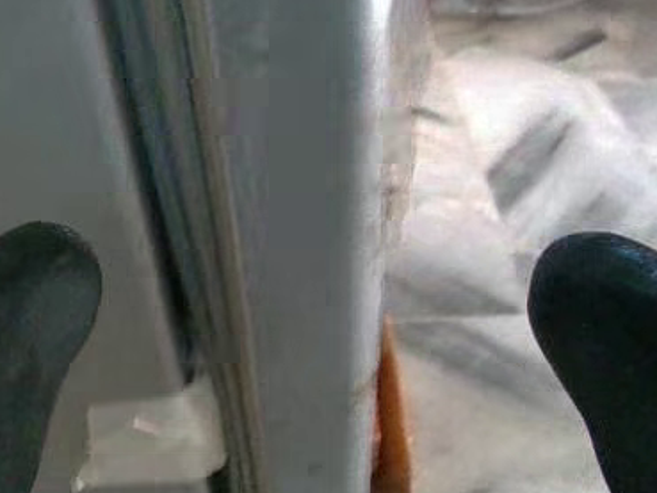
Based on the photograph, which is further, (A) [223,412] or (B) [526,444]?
(B) [526,444]

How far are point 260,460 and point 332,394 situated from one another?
1.24 inches

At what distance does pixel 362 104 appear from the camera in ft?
0.344

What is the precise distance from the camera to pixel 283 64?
99 mm

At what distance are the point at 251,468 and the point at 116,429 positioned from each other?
3.6 cm

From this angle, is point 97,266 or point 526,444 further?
point 526,444

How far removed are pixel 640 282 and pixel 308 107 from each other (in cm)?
4.9

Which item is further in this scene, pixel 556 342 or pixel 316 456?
pixel 316 456

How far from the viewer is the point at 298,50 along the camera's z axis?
0.098 metres

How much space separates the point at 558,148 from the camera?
138.1 centimetres

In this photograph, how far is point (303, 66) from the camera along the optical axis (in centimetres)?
9.9

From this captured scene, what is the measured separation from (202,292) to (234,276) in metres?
0.012

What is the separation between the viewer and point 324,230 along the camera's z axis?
121 millimetres

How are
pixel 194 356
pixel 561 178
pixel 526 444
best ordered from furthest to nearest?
pixel 561 178 → pixel 526 444 → pixel 194 356

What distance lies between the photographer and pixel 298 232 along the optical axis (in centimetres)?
12.1

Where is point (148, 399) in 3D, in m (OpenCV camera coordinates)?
(-0.040, 0.034, 0.158)

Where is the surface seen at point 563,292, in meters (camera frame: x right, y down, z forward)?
(0.029, 0.006, 0.093)

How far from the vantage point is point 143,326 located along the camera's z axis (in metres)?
0.143

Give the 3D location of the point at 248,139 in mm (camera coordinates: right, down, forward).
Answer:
(-12, -16, 107)

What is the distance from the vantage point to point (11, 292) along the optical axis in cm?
7.5

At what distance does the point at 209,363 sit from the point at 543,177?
1238 millimetres

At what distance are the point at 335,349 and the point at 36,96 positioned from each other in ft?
0.242

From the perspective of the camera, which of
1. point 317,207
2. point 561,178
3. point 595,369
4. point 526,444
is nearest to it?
point 595,369
